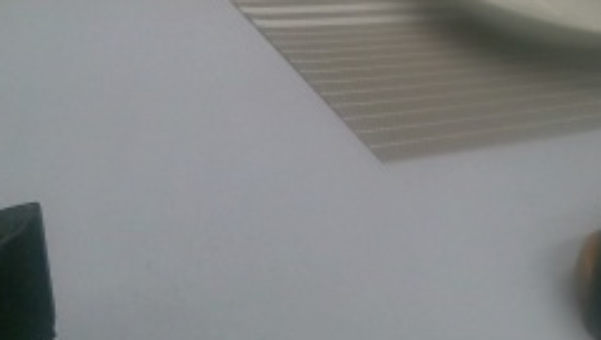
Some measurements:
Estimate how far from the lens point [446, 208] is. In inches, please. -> About 9.4 inches from the camera.
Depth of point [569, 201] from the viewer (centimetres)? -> Its depth is about 26.1 centimetres.
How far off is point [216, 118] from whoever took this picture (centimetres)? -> It's about 26.6 centimetres away.
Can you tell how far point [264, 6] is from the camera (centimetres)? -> Roughly 39.3 centimetres.
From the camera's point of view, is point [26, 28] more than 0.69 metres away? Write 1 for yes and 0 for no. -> 0
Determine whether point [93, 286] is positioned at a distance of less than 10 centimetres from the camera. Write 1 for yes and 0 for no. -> 0
